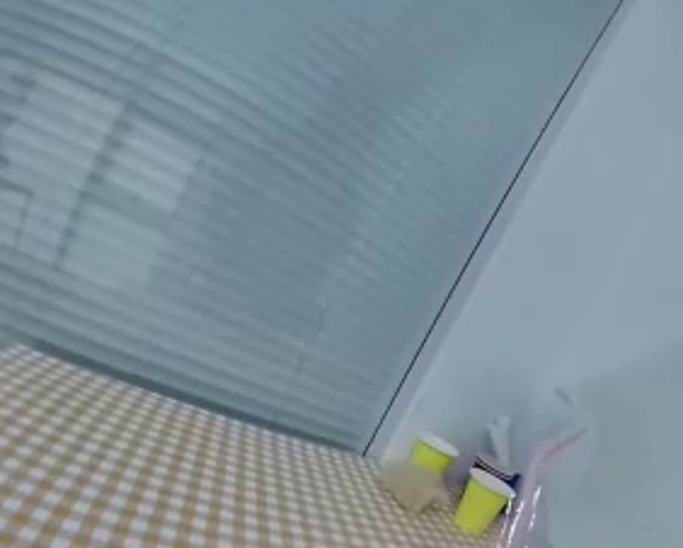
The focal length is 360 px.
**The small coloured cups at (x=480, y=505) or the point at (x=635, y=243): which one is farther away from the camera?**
That's the point at (x=635, y=243).

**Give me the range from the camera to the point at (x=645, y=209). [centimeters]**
The depth is 59 centimeters.

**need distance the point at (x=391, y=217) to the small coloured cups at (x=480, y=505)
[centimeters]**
Roughly 43 centimeters in a straight line.

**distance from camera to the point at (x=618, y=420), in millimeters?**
450 millimeters or so.

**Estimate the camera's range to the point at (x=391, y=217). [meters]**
0.54 meters from the camera.

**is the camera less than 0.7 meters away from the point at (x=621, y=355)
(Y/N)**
Y

